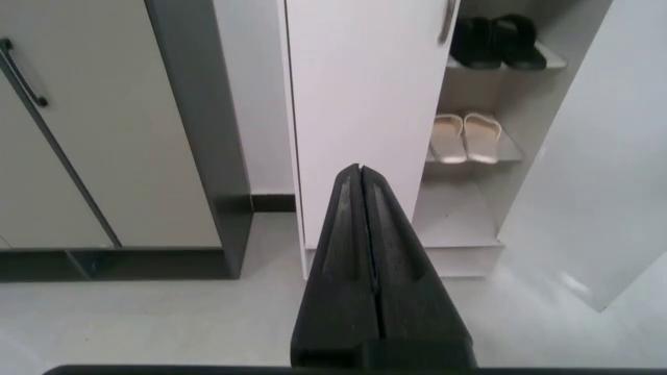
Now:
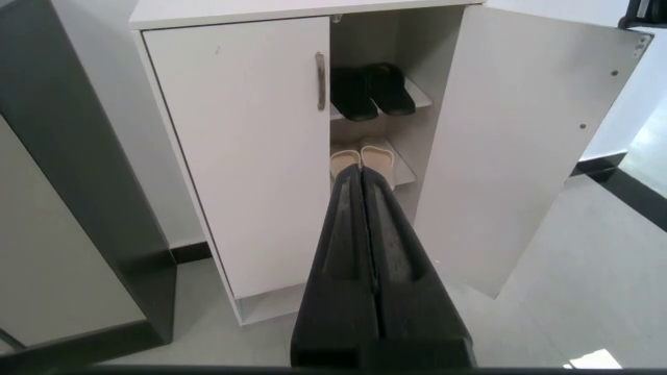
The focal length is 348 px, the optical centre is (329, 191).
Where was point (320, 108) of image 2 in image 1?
[440, 42]
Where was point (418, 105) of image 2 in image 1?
[549, 64]
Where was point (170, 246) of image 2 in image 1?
[251, 192]
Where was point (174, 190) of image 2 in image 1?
[267, 134]
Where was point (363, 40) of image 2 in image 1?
out of view
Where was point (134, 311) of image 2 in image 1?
[214, 237]
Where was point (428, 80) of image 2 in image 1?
[565, 39]
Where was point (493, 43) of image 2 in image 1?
out of view
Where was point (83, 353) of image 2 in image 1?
[163, 269]
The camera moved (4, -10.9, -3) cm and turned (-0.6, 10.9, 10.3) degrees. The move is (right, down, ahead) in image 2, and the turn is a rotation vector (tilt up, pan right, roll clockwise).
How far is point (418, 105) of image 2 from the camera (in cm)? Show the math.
Same point in image 1: (549, 64)
Lens distortion: small
Without the rotation = (549, 64) rotated by (0.6, -10.9, -10.3) degrees = (443, 42)
Disparity in y = 42 − 105 = -63 px
Pixels from centre = 42 − 191 = -149 px
Depth = (focal length × move down − pixels from centre × move ahead) ÷ disparity = (348 × (-10.9) − (-149) × (-3)) ÷ (-63) = (-3793.2 − 447) ÷ (-63) = -4240.2 ÷ (-63) = 67.3 cm
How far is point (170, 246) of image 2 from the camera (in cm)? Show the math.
Same point in image 1: (251, 192)
Lens distortion: small
Without the rotation = (251, 192) rotated by (0.6, -10.9, -10.3) degrees = (179, 209)
Disparity in y = 209 − 246 = -37 px
Pixels from centre = 209 − 191 = 18 px
Depth = (focal length × move down − pixels from centre × move ahead) ÷ disparity = (348 × (-10.9) − 18 × (-3)) ÷ (-37) = (-3793.2 − (-54)) ÷ (-37) = -3739.2 ÷ (-37) = 101.1 cm
